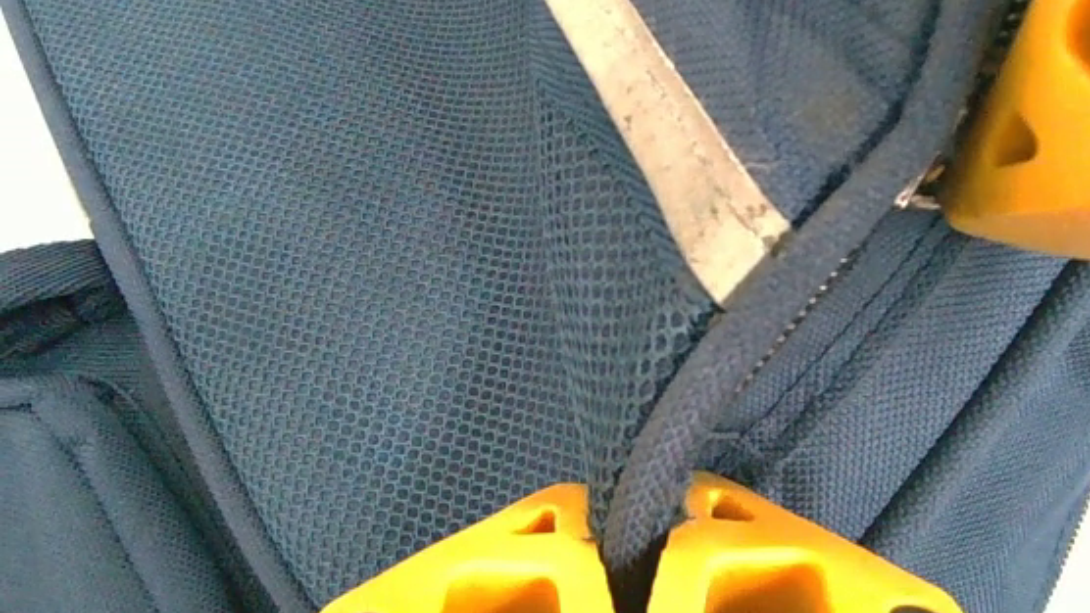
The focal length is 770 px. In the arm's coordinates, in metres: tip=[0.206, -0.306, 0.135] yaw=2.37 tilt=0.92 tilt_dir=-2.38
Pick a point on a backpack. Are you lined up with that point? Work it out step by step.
Backpack: pixel (398, 290)
Spot straight below the gripper: (636, 527)
Error right in the image ≈ -0.040 m
Error up in the image ≈ 0.041 m
Image right, in the arm's axes = (cos(yaw), sin(yaw)) = (cos(2.37), sin(2.37)) = (-0.717, 0.697)
Image up, in the arm's axes = (-sin(yaw), cos(yaw)) = (-0.697, -0.717)
Move = error right × image right + error up × image up = -0.040 × (-0.717, 0.697) + 0.041 × (-0.697, -0.717) = (0.000, -0.057) m
Goal = tip + move = (0.206, -0.306) + (0.000, -0.057) = (0.206, -0.363) m
Distance to move = √(0.000² + (-0.057)²) = 0.057 m
Lined up (within 0.02 m)? 0.057 ≥ 0.02, so no
